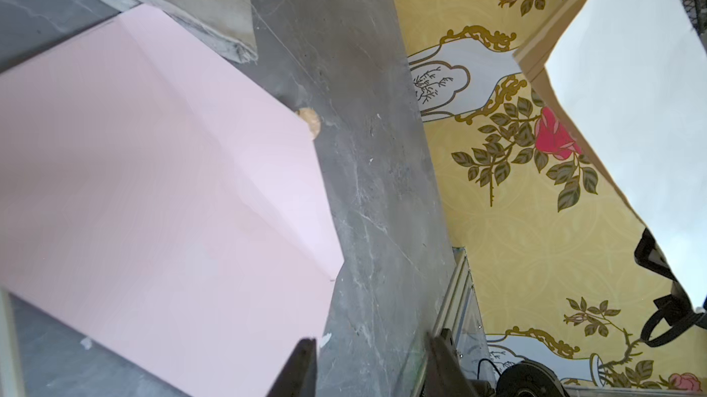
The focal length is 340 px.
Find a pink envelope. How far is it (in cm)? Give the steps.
Pixel: (116, 180)
Endpoints: (53, 316), (209, 49)
Size in pixels = sqrt((209 - 53)**2 + (316 - 49)**2) = 309 px
Real size ~ 14.6 cm
Distance = focal length * real size / size in pixels = 340 * 14.6 / 309 = 16.1 cm
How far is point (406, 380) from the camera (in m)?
0.366
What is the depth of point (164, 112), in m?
0.178
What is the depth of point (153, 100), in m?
0.173
